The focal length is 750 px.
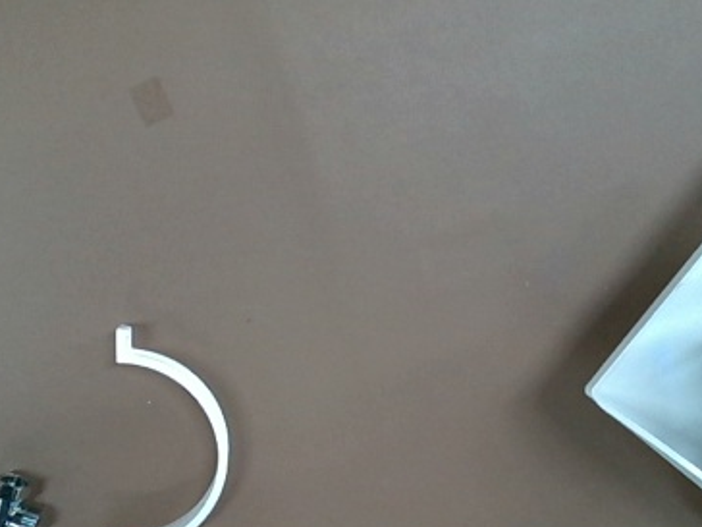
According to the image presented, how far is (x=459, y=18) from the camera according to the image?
575 millimetres

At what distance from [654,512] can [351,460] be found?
25.9 centimetres

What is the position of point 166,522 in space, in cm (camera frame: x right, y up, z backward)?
(-14.7, -20.6, -56.8)

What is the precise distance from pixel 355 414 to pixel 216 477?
0.119 meters

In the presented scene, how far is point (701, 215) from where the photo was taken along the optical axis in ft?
1.999

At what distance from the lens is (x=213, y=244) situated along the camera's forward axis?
1.841 ft

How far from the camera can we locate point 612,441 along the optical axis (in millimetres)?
613

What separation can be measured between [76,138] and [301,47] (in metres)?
0.177

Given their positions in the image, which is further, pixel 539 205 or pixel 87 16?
pixel 539 205

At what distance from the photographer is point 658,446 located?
0.507 meters

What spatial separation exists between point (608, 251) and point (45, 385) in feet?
1.468

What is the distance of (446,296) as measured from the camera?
587 mm

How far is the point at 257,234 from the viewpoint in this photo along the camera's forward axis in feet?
1.854

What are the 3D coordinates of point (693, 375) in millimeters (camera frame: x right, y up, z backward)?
(242, -81, -545)

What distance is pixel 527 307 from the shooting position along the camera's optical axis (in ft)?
1.954

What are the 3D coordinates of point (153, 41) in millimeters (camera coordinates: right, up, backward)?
(-143, 159, -547)

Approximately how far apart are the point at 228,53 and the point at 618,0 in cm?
29.0

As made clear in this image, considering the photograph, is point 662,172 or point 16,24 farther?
point 662,172

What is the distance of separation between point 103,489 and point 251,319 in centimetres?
17.9

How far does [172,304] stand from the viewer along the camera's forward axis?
56.0 centimetres

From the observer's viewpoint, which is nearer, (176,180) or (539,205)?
(176,180)
